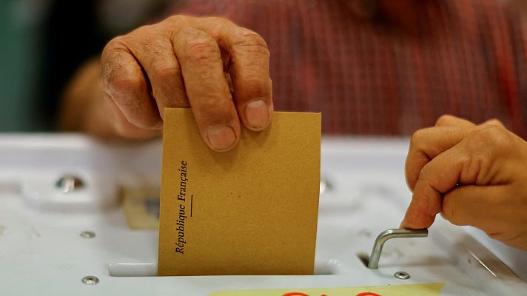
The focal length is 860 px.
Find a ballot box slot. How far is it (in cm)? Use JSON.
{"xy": [152, 269], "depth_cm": 49.7}
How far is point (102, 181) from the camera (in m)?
0.597
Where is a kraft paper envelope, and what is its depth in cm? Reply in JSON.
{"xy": [239, 198], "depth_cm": 47.9}
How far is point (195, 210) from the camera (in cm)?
47.7
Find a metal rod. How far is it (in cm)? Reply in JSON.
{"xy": [389, 236], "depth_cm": 50.8}
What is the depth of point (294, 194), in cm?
48.5
